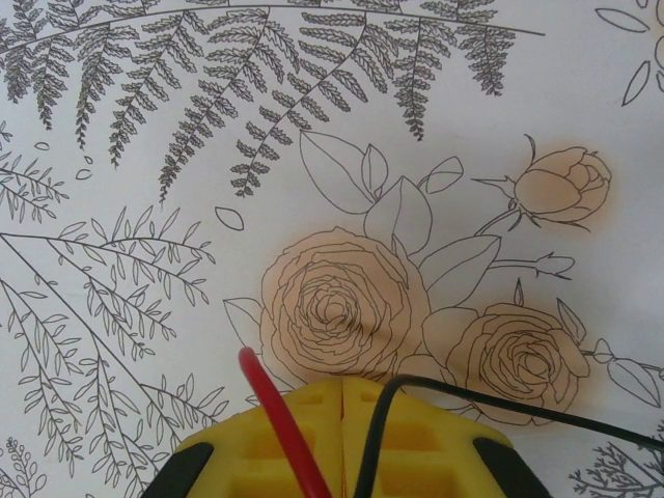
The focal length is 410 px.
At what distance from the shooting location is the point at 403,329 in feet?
0.304

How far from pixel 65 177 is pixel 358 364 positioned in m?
0.096

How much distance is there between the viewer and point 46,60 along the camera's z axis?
0.116 meters

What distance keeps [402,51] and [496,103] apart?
2.5 centimetres

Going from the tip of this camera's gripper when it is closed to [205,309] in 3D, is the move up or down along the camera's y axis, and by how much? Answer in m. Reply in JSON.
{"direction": "up", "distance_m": 0.019}

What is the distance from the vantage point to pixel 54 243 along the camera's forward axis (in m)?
0.113

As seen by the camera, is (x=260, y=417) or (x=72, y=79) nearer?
(x=260, y=417)

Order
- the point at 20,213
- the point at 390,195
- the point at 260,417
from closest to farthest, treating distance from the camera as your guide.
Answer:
1. the point at 260,417
2. the point at 390,195
3. the point at 20,213

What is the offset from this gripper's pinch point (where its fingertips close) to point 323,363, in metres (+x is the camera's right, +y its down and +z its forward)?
(-0.005, -0.007, 0.002)

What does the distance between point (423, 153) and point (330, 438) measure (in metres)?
0.063

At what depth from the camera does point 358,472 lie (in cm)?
5.7

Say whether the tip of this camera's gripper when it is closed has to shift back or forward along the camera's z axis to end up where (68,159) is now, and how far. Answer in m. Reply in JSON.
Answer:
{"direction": "forward", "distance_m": 0.019}

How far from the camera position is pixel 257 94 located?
10.2cm

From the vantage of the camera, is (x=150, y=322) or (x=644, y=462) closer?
(x=644, y=462)

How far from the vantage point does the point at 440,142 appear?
0.304ft

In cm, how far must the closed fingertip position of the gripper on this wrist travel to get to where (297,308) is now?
2.3

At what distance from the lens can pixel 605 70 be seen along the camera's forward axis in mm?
86

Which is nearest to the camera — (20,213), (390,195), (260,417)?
(260,417)

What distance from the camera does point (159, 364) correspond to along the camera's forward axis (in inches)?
4.12

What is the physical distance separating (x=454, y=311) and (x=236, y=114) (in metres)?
0.072

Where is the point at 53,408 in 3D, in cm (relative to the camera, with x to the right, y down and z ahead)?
(-7.8, 4.4, 11.1)

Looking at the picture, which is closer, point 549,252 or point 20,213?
point 549,252

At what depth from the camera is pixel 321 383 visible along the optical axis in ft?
0.284

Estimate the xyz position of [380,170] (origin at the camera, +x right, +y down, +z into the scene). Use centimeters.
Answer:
(1.1, -1.9, 9.5)

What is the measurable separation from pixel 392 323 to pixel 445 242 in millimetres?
22

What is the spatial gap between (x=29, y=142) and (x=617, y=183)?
153 mm

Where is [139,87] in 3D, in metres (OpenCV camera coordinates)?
(-0.054, -0.044, 0.109)
